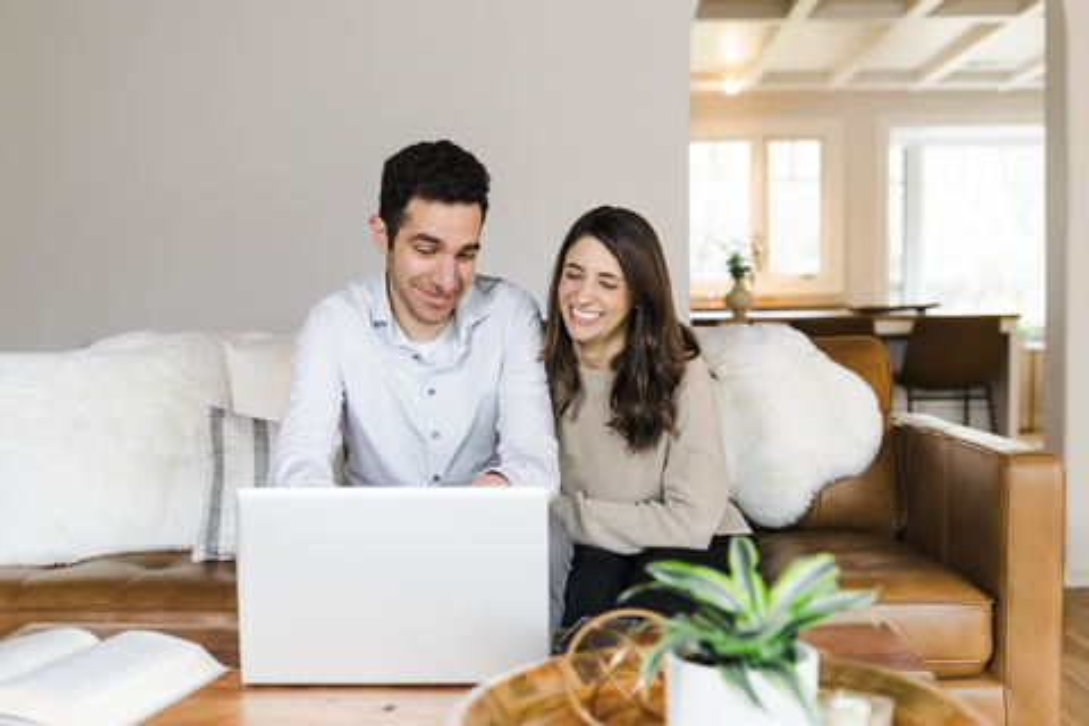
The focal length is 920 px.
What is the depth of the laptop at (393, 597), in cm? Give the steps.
Edges: (235, 581), (549, 581)
Physical size ≈ 35.1 cm
Size in the image = 549 − 235 = 314 px
Depth = focal length × physical size / size in the image = 920 × 35.1 / 314 = 102.8 cm
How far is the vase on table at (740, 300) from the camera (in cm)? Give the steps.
Edges: (738, 279), (738, 322)
Physical size ≈ 24.5 cm
Size in the image = 322 − 279 = 43 px
Depth = focal length × physical size / size in the image = 920 × 24.5 / 43 = 524.2 cm
